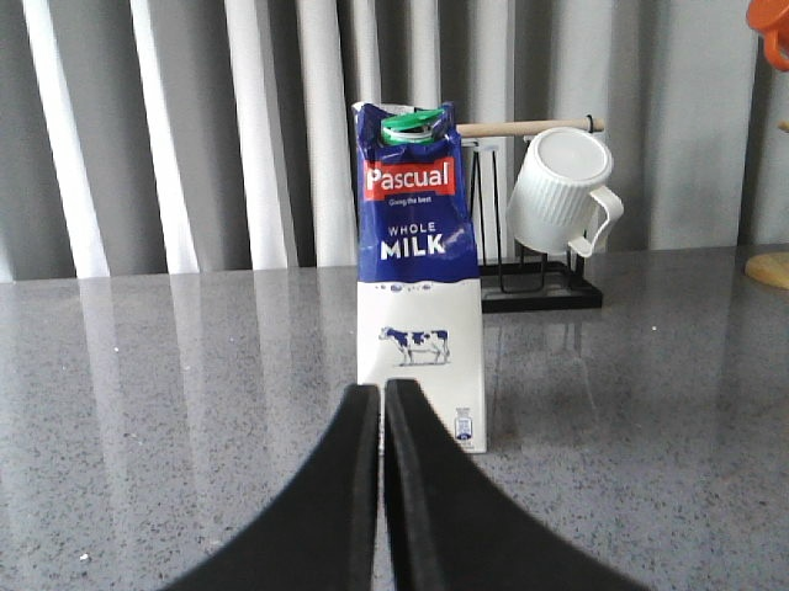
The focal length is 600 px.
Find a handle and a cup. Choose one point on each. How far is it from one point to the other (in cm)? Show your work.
Handle: at (604, 196), depth ≈ 54.1 cm
Cup: at (565, 171), depth ≈ 54.5 cm
Gap across the image ≈ 4.1 cm
Depth gap = 54.5 - 54.1 = 0.4 cm
Total distance = √(gap across the image² + depth gap²) = √(4.1² + 0.4²) = 4.1 cm
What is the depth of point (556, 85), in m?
0.771
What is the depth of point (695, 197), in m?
0.797
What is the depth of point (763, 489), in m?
0.319
